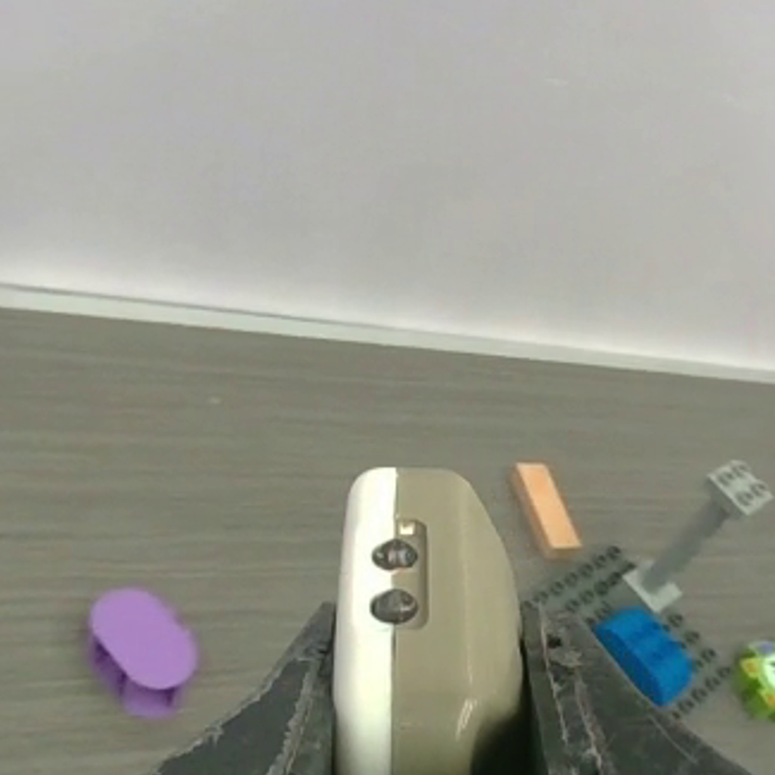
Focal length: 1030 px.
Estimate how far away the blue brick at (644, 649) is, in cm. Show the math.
True size ≈ 6.2 cm
Endpoints: (614, 613), (680, 692)
Size in the image = √((680 − 614)² + (692 − 613)²) = 103 px
Depth = focal length × true size ÷ size in the image = 1030 × 6.2 ÷ 103 = 62.0 cm
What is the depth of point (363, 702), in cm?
10.7
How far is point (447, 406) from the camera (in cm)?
77.6
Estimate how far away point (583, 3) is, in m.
0.65
